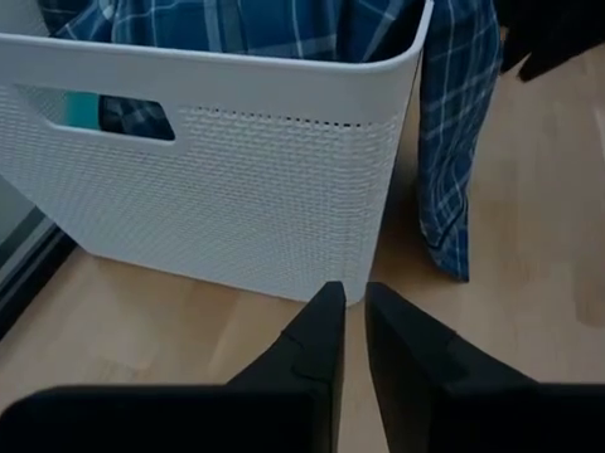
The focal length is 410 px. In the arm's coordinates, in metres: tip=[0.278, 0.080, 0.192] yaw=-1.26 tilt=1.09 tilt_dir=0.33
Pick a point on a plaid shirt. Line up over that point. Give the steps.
Plaid shirt: at (332, 30)
Spot straight below the gripper: below the image
Gap right in the image ≈ -0.005 m
Gap up in the image ≈ 0.132 m
Image right, in the arm's axes = (cos(yaw), sin(yaw)) = (cos(-1.26), sin(-1.26)) = (0.306, -0.952)
Image up, in the arm's axes = (-sin(yaw), cos(yaw)) = (0.952, 0.306)
Move = gap right × image right + gap up × image up = -0.005 × (0.306, -0.952) + 0.132 × (0.952, 0.306) = (0.124, 0.045) m
New position = tip + move = (0.278, 0.080) + (0.124, 0.045) = (0.402, 0.125) m
Length of the move = √(0.124² + 0.045²) = 0.132 m
Already lined up (within 0.02 m)? 0.132 ≥ 0.02, so no
